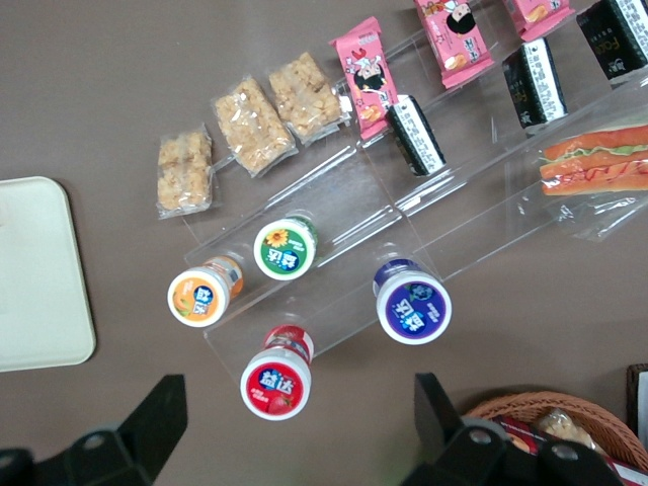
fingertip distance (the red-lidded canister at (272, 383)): 0.162 m
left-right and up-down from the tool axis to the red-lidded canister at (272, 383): left by 0.034 m / down by 0.074 m
